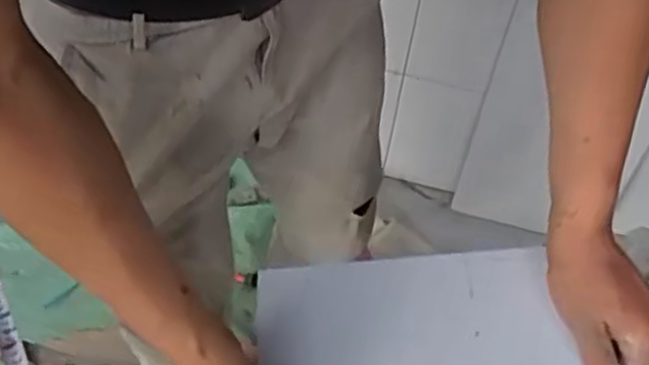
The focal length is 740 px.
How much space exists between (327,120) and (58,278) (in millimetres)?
826

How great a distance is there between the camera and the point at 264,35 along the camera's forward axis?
677 millimetres

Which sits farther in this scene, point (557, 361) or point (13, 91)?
point (557, 361)

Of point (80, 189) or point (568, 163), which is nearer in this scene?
point (80, 189)

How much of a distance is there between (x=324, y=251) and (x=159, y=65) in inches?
17.06

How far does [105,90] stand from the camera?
64.0 cm

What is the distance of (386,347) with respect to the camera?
0.661 metres

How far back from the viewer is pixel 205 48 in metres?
0.657

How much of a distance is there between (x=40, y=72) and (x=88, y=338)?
3.708 ft

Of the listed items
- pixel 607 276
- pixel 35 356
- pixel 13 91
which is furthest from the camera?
pixel 35 356

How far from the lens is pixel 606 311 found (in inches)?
23.65

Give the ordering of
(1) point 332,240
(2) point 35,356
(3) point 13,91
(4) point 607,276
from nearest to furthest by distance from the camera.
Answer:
(3) point 13,91
(4) point 607,276
(2) point 35,356
(1) point 332,240

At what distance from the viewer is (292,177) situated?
2.931 ft

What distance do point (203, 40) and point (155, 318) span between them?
0.834 ft

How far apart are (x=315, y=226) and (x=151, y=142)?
1.130 ft

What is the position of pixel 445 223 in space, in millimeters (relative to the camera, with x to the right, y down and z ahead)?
(263, 89, 1651)

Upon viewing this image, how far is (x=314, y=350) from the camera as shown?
649 mm

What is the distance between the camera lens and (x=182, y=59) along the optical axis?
2.140 feet

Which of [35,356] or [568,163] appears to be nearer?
[568,163]

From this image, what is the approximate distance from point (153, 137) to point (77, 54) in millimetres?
98

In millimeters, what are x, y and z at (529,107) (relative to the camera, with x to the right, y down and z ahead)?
(425, -156, 1556)

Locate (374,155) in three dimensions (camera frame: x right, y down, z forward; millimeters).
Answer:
(62, -34, 943)

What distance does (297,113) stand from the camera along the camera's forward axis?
31.45 inches
